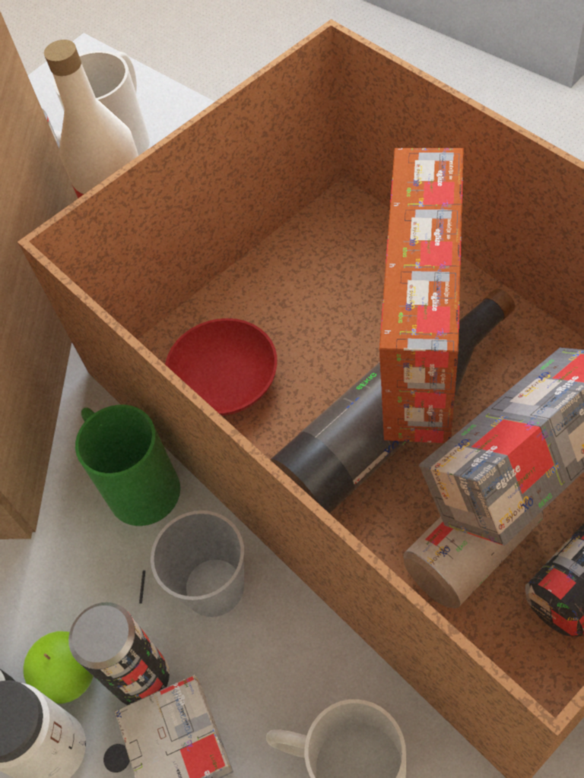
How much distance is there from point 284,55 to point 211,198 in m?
0.16

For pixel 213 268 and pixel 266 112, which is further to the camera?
pixel 213 268

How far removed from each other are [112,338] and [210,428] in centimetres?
13.2

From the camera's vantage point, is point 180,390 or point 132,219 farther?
point 132,219

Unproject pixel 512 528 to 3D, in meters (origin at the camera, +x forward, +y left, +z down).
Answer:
(0.742, -0.177, 0.112)

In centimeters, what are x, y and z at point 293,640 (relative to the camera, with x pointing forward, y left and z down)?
(83.7, -0.1, 22.8)

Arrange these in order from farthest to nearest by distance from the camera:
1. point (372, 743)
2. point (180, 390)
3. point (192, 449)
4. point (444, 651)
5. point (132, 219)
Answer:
point (132, 219)
point (192, 449)
point (372, 743)
point (180, 390)
point (444, 651)

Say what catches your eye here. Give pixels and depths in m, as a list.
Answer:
- coin (116, 758): 0.796 m
- box (513, 453): 0.733 m

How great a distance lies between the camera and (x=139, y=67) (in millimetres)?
1285

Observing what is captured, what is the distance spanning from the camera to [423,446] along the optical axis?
3.030ft

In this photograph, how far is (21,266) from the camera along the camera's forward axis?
0.91 meters

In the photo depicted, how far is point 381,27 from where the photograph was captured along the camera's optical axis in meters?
2.54

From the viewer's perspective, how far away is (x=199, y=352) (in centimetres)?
100.2

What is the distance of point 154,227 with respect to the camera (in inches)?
37.03

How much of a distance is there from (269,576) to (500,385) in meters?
0.31

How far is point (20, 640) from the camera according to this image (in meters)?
0.86

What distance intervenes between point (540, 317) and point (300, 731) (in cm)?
49.4

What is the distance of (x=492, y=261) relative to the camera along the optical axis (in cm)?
100.6
